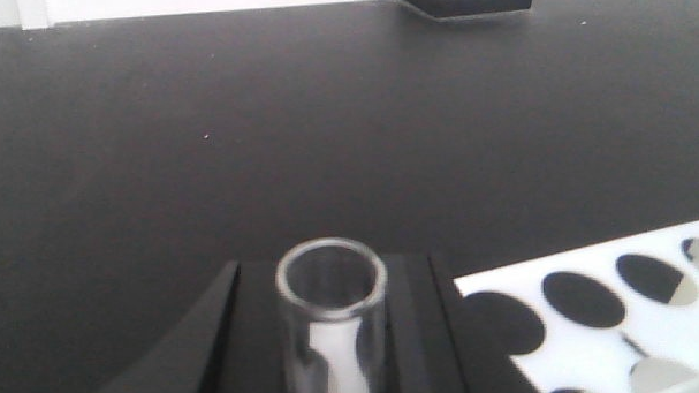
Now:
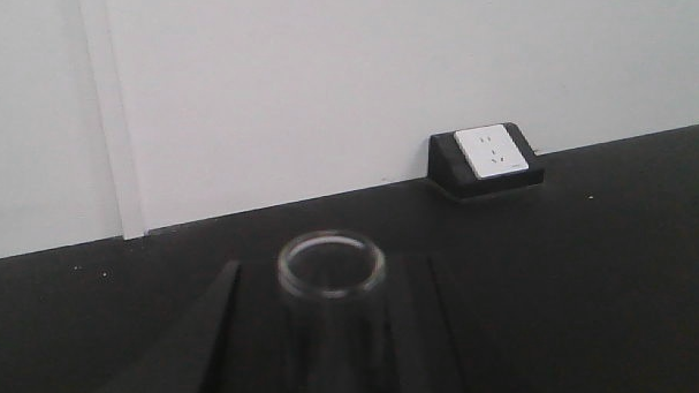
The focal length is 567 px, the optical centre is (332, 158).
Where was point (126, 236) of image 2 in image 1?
[24, 26]
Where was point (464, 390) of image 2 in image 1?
on the gripper
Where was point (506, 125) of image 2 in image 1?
out of view
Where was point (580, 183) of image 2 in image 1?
[572, 11]
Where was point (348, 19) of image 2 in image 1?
out of view
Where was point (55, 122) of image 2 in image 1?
out of view
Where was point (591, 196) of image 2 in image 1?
[584, 21]
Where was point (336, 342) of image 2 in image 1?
moved
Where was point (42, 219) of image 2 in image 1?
out of view
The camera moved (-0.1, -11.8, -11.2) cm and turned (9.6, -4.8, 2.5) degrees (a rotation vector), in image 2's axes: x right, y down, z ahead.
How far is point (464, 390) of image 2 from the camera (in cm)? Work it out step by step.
Match in image 1: it moves with the camera, so can't triangulate
Estimated depth ≈ 8.1 cm
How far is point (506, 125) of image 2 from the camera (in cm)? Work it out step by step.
Match in image 1: out of view, so can't triangulate
Estimated depth ≈ 88.2 cm
